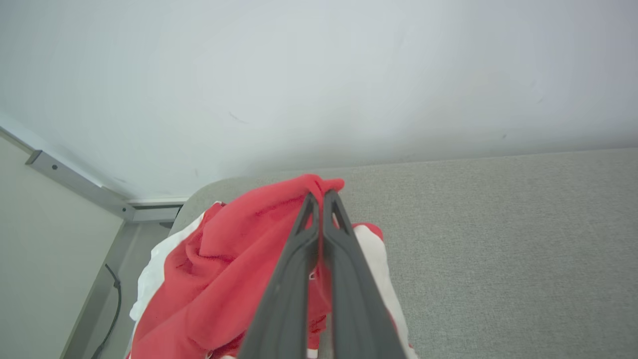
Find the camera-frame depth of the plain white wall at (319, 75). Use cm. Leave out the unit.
38.7
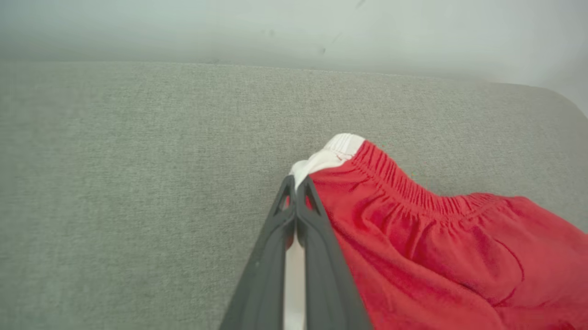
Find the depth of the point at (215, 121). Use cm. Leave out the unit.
18.3
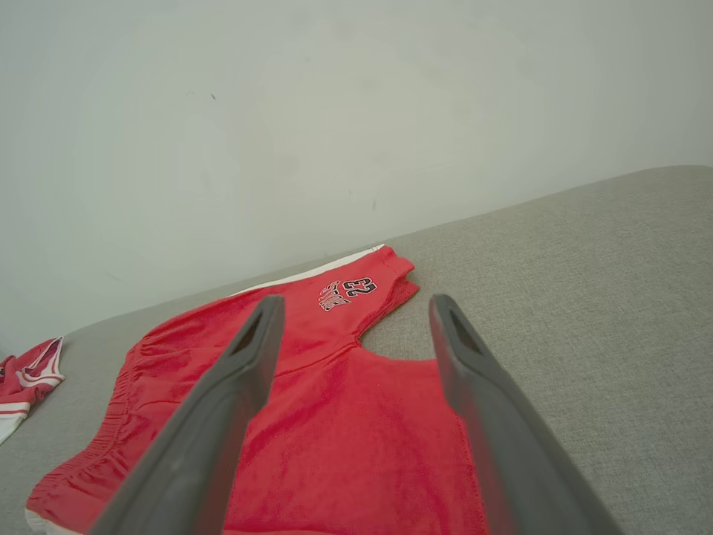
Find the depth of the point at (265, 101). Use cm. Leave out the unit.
55.3
